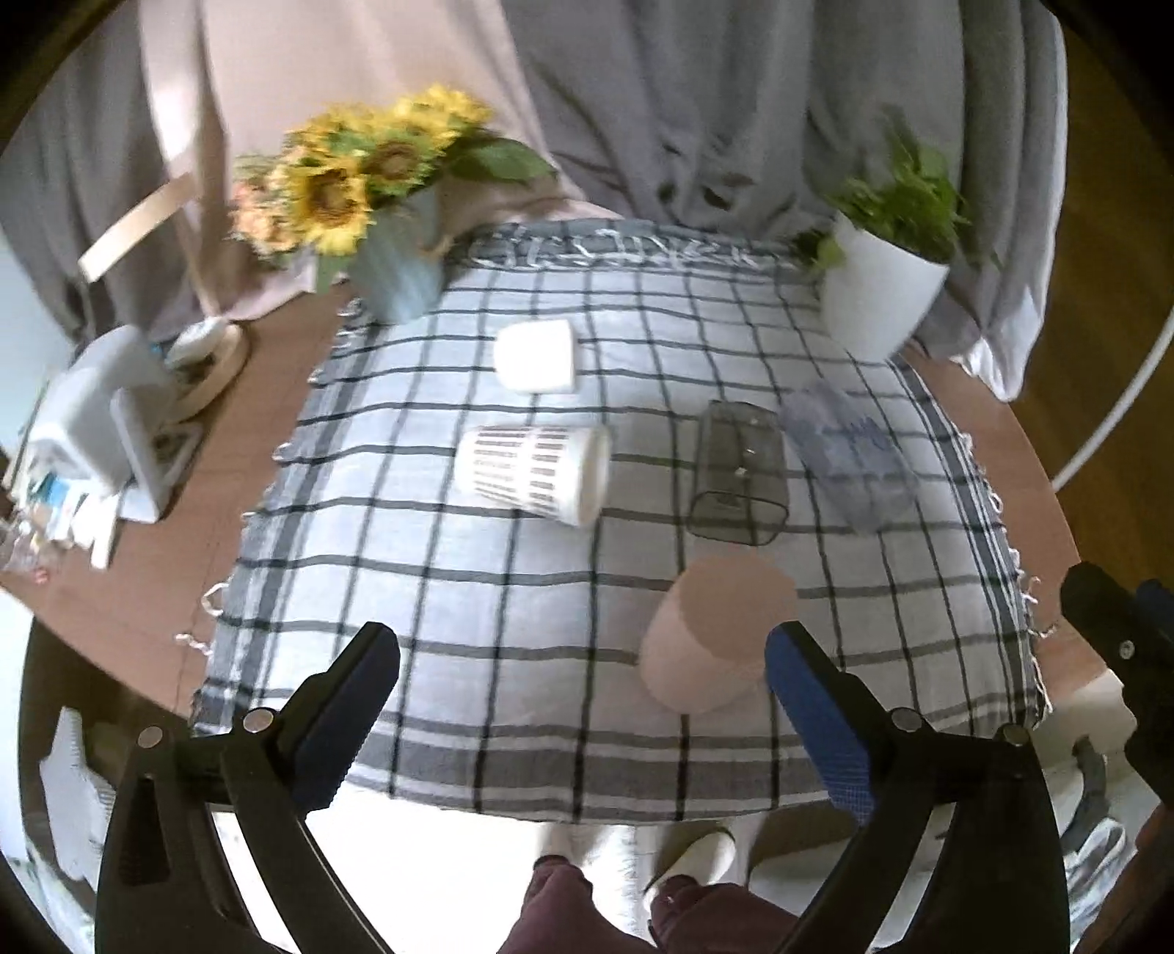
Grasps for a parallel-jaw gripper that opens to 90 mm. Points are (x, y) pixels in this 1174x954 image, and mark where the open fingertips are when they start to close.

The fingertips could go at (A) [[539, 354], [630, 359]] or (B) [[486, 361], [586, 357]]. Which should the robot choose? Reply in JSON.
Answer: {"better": "B", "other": "finger_hits_object"}

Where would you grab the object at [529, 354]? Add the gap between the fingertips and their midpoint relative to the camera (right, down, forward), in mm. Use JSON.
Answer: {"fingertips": [[489, 360], [582, 359]], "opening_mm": 81, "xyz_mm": [-40, -120, 375]}

